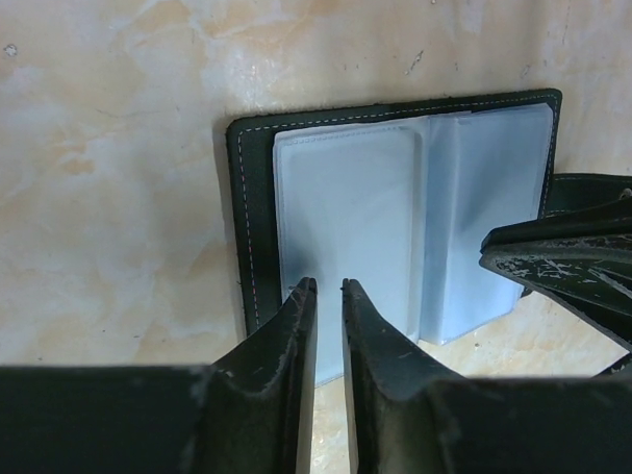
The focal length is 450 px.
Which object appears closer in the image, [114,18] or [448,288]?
[114,18]

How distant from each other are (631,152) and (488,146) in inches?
5.61

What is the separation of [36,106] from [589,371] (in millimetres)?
355

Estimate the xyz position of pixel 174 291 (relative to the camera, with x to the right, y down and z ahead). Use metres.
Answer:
(-0.044, 0.017, 0.142)

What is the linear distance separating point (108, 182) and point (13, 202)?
0.074 feet

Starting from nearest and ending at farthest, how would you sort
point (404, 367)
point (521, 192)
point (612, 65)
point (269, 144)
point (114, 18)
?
point (404, 367), point (114, 18), point (269, 144), point (521, 192), point (612, 65)

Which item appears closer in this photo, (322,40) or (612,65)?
(322,40)

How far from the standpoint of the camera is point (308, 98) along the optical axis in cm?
14.4

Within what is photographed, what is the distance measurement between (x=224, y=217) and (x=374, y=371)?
81 mm

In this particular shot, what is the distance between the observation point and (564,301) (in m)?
0.16

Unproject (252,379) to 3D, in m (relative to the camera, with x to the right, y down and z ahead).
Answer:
(-0.010, 0.023, 0.074)

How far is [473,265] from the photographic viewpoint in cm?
18.3

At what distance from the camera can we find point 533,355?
26.5 centimetres

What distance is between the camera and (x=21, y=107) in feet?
0.36

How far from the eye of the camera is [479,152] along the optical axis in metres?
0.17

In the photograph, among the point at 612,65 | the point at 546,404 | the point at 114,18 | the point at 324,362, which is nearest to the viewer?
the point at 546,404

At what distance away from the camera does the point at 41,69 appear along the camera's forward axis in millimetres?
108

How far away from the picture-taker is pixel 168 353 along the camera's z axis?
0.485 ft

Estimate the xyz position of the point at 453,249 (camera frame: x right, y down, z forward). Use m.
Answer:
(0.054, 0.005, 0.174)

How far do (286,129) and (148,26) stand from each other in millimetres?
46

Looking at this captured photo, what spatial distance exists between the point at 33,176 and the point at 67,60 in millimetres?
30

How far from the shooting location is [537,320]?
0.26 meters

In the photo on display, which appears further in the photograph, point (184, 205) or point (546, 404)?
point (184, 205)
